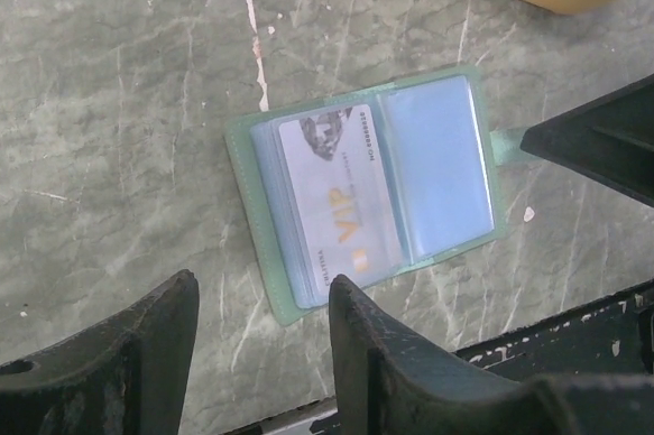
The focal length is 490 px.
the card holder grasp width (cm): 10.0
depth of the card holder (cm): 24.9
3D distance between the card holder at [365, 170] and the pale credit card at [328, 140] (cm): 2.7
